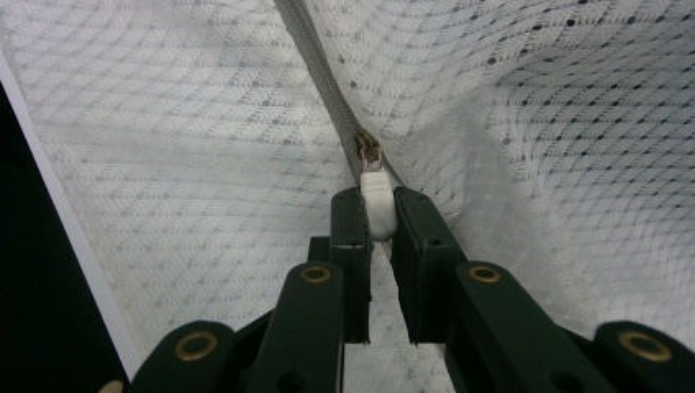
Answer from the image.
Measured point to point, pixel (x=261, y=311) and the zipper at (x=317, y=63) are 84 mm apart.
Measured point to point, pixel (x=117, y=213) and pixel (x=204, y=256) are 31 mm apart.
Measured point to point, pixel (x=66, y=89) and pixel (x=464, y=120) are 144 mm apart.
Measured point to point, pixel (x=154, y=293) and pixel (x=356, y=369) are 70 mm apart.
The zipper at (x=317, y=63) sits 117 mm from the camera.
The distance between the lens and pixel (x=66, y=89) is 120 mm.
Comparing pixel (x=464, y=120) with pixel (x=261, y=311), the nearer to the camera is pixel (x=261, y=311).
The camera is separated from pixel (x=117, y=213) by 115 mm.
